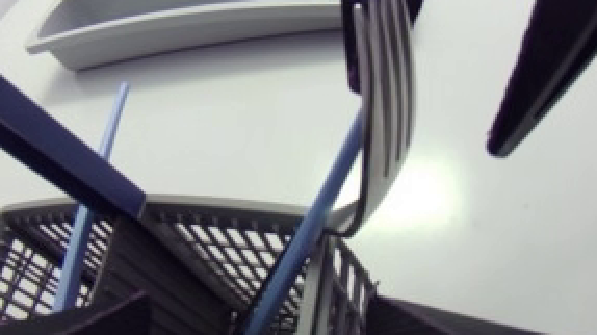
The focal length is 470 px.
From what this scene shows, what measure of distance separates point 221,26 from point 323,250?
11.08 inches

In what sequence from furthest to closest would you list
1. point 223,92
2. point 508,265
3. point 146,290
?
point 223,92
point 508,265
point 146,290

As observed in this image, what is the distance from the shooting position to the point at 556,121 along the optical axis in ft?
0.885

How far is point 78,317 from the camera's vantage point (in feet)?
0.240

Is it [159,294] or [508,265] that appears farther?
[508,265]

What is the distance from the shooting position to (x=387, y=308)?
97mm

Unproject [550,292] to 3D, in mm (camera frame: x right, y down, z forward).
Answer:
(132, 62, 214)

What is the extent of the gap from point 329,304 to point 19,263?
14.6cm

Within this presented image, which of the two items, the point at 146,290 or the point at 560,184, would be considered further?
the point at 560,184

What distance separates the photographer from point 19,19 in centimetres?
59.9

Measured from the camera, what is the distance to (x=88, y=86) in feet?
1.393

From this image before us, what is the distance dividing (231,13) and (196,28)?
4.3 centimetres

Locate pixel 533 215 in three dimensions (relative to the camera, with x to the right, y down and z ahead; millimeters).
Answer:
(132, 25, 241)

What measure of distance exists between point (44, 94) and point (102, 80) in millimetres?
82

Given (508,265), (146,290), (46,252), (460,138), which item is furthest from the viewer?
(460,138)

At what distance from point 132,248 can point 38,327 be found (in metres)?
0.094

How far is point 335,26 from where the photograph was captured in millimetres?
360

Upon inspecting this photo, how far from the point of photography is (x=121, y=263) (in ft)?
0.502

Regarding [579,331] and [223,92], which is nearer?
[579,331]

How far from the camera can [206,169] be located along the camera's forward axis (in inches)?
12.62

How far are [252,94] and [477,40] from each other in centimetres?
17.5

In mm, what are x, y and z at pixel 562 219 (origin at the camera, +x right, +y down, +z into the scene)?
(149, 27, 234)

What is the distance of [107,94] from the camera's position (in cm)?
40.6
